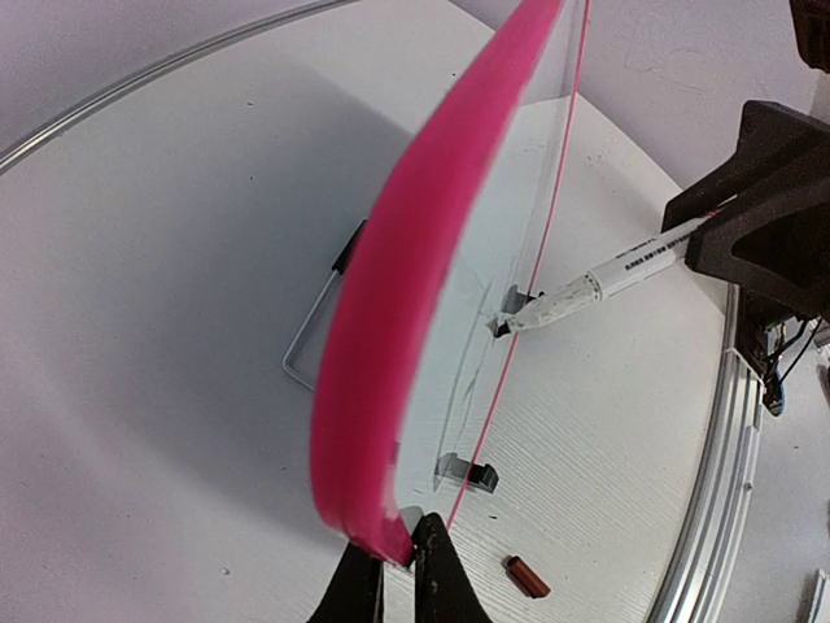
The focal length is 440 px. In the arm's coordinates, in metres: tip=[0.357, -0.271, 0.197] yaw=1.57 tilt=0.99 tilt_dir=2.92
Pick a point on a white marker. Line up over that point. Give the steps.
White marker: at (662, 252)
Spot straight below the gripper: (307, 525)
Offset right in the image ~ 0.070 m
Offset up in the image ~ 0.070 m
Image right, in the arm's axes = (cos(yaw), sin(yaw)) = (cos(1.57), sin(1.57)) = (0.001, 1.000)
Image up, in the arm's axes = (-sin(yaw), cos(yaw)) = (-1.000, 0.001)
Move = offset right * image right + offset up * image up = 0.070 * (0.001, 1.000) + 0.070 * (-1.000, 0.001) = (-0.070, 0.070) m
Target = tip + move = (0.357, -0.271) + (-0.070, 0.070) = (0.287, -0.201) m
Length of the move = sqrt((-0.070)**2 + 0.070**2) = 0.099 m
Already lined up (within 0.02 m)? 0.099 >= 0.02, so no
